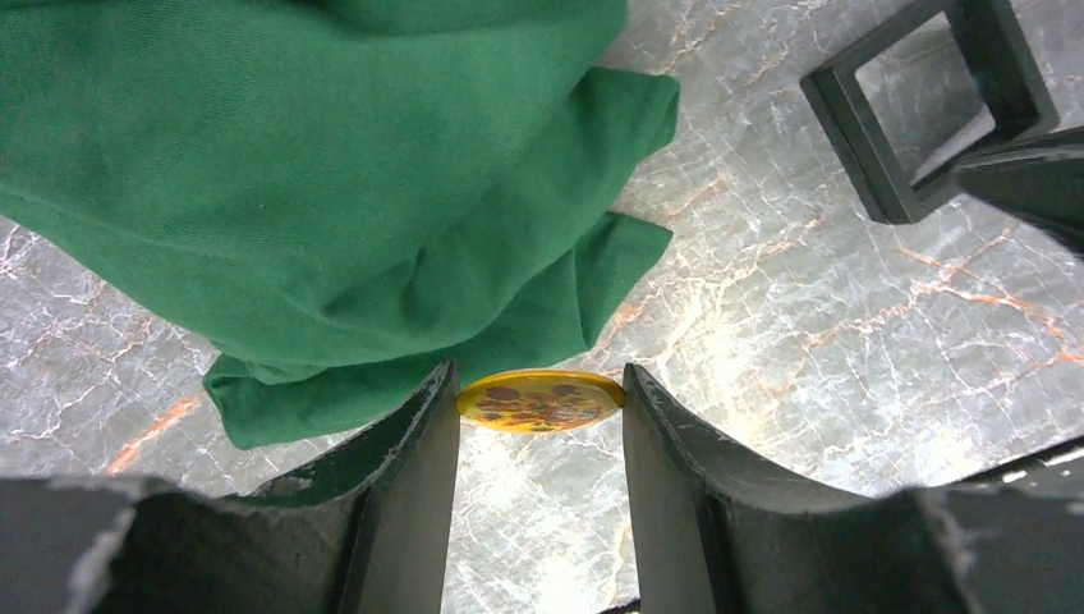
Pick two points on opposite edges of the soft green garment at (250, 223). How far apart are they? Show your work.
Physical span ≈ 19.9 cm
Endpoints: (19, 223), (644, 223)
Span in pixels = 644 − 19 = 625 px
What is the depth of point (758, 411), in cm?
24.6
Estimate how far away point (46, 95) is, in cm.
12.3
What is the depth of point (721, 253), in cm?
23.1
